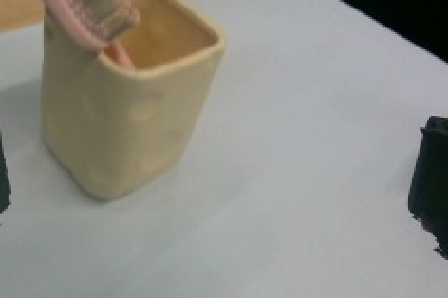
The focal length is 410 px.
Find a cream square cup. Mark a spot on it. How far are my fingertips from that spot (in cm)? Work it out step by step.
Where the fingertips would meet: pixel (206, 137), depth ≈ 11.2 cm
Cream square cup: pixel (120, 111), depth ≈ 20.5 cm
Forward = object depth - fingertip depth = 20.5 - 11.2 = 9.3 cm
Right of the fingertips ≈ -3.4 cm
Down from the fingertips ≈ -0.8 cm
Straight-line distance = √(forward² + right² + down²) = √(9.3² + (-3.4)² + (-0.8)²) = 9.9 cm
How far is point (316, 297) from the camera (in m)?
0.254
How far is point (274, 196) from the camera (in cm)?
30.4
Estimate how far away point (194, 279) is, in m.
0.242
